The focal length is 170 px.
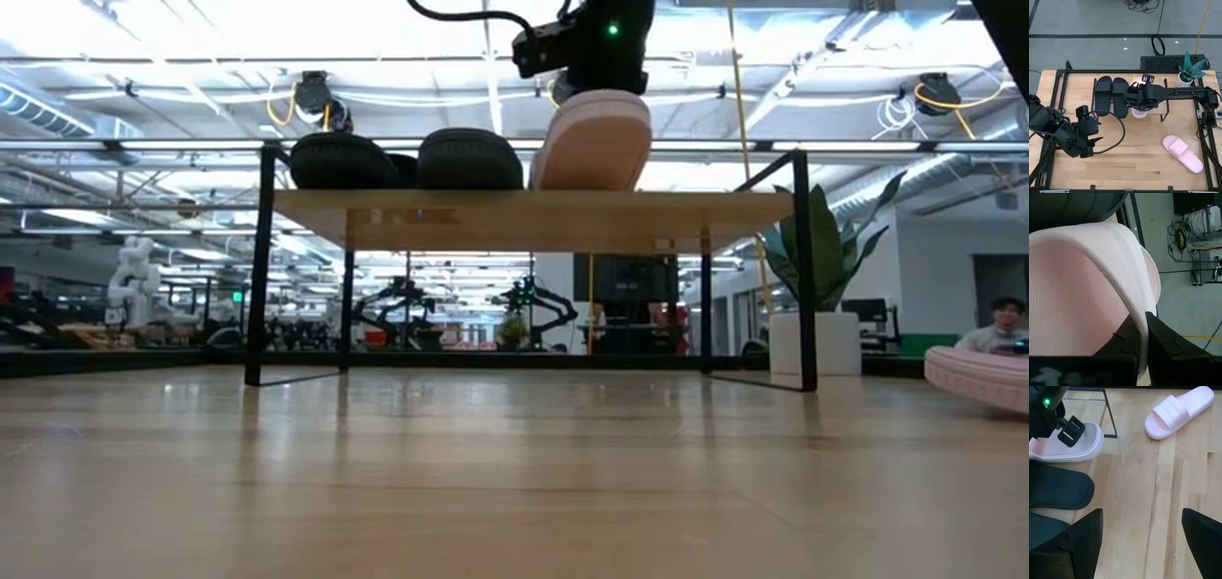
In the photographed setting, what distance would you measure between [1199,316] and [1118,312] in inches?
120.94

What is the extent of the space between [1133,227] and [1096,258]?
68.67 inches

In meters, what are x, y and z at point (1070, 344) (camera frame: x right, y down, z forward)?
(-0.043, 0.043, 0.133)

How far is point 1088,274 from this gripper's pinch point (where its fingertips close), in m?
0.052

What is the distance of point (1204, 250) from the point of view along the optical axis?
99.27 inches

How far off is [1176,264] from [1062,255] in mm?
2358

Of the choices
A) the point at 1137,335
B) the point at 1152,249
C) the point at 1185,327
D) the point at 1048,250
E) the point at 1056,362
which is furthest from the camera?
the point at 1185,327

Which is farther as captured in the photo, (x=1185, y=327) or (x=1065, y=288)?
(x=1185, y=327)

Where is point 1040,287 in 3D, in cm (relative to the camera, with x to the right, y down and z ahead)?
(-5.8, -0.2, 11.6)

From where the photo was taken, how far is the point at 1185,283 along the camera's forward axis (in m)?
2.534

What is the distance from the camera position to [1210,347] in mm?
3361

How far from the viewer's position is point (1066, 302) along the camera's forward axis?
0.427 feet

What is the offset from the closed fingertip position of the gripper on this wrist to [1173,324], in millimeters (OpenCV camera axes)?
(647, 449, 2238)

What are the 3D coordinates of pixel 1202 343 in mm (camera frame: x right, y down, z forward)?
(1351, 962, 3063)

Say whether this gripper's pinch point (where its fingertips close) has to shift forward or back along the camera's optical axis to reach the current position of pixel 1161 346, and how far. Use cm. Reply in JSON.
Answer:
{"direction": "back", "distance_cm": 4.3}

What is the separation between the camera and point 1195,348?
0.207 ft

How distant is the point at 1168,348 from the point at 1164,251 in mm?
2171

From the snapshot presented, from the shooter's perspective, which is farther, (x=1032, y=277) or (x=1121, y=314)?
(x=1121, y=314)

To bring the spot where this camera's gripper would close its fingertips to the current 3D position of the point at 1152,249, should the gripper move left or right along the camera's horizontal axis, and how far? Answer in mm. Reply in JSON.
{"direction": "right", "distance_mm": 287}

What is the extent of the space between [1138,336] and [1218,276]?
315.3cm

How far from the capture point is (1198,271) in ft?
8.632

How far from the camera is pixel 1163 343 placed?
0.067m

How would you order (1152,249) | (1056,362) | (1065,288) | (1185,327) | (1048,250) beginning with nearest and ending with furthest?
1. (1056,362)
2. (1048,250)
3. (1065,288)
4. (1152,249)
5. (1185,327)

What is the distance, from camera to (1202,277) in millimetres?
2681

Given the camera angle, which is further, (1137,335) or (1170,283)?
(1170,283)

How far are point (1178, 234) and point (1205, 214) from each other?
488 mm

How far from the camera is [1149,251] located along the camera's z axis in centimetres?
190.7
